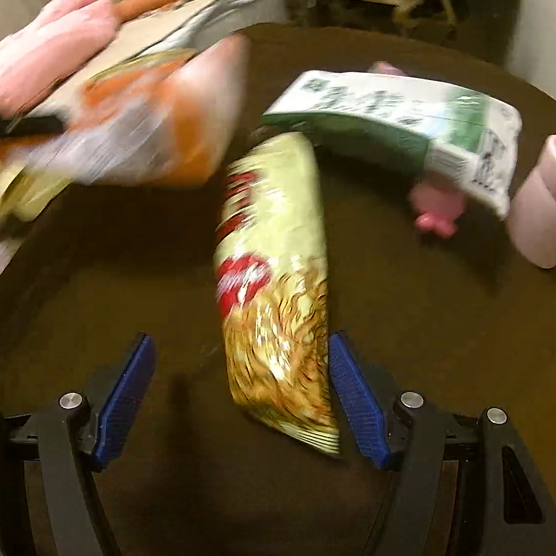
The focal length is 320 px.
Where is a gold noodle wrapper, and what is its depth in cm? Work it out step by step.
Position in the image: (270, 252)
Opposite edges: (217, 300), (325, 292)
Apparent span = sqrt((325 - 217)^2 + (300 - 292)^2) = 108 px
Real span ≈ 4.3 cm
Distance = focal length * real span / apparent span = 320 * 4.3 / 108 = 12.7 cm
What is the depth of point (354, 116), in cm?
15.1
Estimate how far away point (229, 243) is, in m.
0.134
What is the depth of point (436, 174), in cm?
13.2
